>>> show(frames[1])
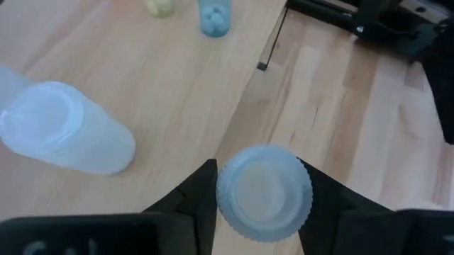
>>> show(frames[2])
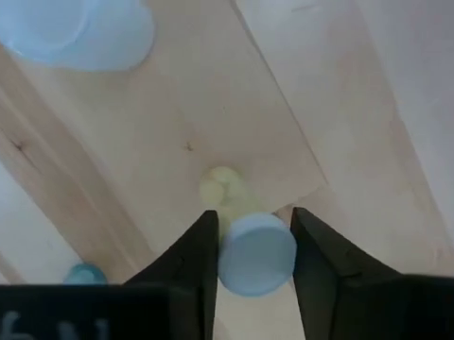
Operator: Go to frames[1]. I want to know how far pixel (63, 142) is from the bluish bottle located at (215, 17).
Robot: Taking depth into account, pixel (63, 142) and the bluish bottle located at (215, 17) are 0.122 metres apart.
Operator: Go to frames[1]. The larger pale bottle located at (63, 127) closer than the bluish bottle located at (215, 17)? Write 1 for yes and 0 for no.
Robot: 1
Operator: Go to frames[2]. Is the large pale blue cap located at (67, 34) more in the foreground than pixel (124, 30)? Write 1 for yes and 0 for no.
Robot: 1
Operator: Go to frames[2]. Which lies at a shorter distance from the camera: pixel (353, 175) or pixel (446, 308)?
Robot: Pixel (353, 175) and pixel (446, 308) differ in depth, and the closer of them is pixel (446, 308).
